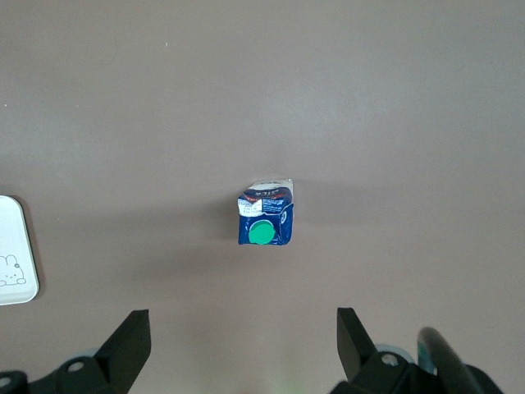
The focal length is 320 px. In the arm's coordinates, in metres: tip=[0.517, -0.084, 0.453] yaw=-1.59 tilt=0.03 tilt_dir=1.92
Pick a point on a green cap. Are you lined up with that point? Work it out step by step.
Green cap: at (261, 233)
Spot straight below the gripper: (260, 219)
Error right in the image ≈ 0.001 m
Error up in the image ≈ -0.019 m
Image right, in the arm's axes = (cos(yaw), sin(yaw)) = (cos(-1.59), sin(-1.59)) = (-0.019, -1.000)
Image up, in the arm's axes = (-sin(yaw), cos(yaw)) = (1.000, -0.019)
Move = error right × image right + error up × image up = 0.001 × (-0.019, -1.000) + (-0.019) × (1.000, -0.019) = (-0.019, -0.001) m
Target = tip + move = (0.517, -0.084) + (-0.019, -0.001) = (0.498, -0.085) m
Length of the move = √((-0.019)² + (-0.001)²) = 0.019 m
Lined up (within 0.02 m)? 0.019 < 0.02, so yes
